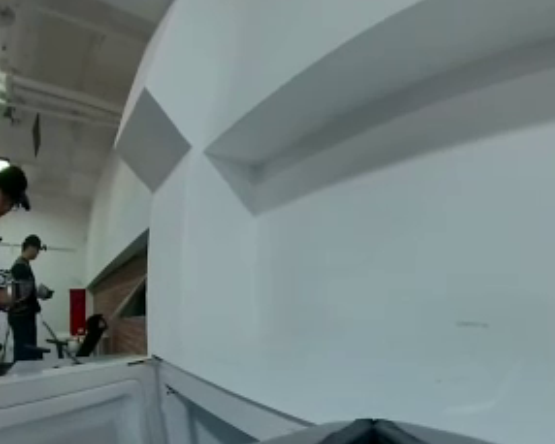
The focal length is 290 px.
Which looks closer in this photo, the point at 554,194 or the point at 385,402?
the point at 554,194

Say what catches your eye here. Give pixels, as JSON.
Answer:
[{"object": "door", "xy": [55, 427]}]

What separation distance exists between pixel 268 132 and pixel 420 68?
373 millimetres

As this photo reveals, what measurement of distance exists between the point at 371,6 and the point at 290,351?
68.5 cm

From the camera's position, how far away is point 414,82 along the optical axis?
0.500 meters

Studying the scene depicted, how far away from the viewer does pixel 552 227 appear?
27.1 centimetres

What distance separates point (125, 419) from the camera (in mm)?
329

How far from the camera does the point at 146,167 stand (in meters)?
1.021

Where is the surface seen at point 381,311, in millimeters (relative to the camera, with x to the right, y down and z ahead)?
(173, 153, 464)

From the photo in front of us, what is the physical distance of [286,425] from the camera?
0.522 feet

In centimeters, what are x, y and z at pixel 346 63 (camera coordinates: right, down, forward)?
(10.3, -27.9, 48.3)

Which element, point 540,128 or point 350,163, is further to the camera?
point 350,163

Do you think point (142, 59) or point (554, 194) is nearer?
point (554, 194)

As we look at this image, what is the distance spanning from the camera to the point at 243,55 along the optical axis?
743mm

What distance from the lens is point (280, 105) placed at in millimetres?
619

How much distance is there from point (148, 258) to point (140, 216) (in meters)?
0.572

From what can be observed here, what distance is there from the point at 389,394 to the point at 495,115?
50.2cm

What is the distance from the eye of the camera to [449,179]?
414mm
